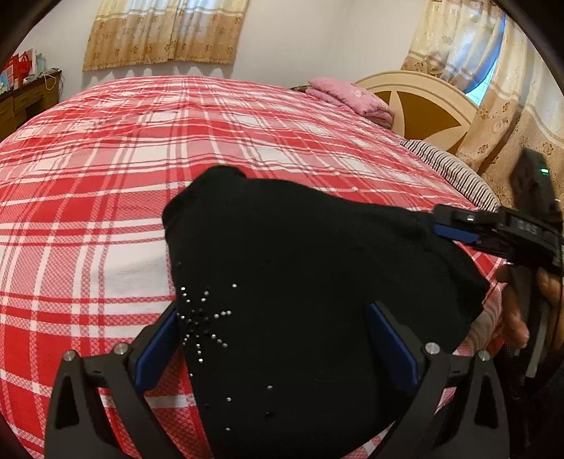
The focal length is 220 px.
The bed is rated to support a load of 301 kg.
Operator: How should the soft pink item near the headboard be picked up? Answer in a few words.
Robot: Pinch it gently and lift
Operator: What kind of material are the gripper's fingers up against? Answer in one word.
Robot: Fabric
Operator: Of the folded pink blanket at (x=353, y=99) and the black pants at (x=300, y=282), which one is farther from the camera? Reply in plain English.
Robot: The folded pink blanket is the more distant one.
Operator: What's the z-distance of pixel (x=116, y=179) from the camera? Reply in plain English.
Robot: Pixel (x=116, y=179) sits about 16.5 cm away.
Operator: What distance is the headboard at (x=423, y=106) from the camera at? Reply in plain English.
Robot: The depth is 93.7 cm.
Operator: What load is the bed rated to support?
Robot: The bed is rated to support 301 kg.
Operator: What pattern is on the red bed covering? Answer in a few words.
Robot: White plaid lines
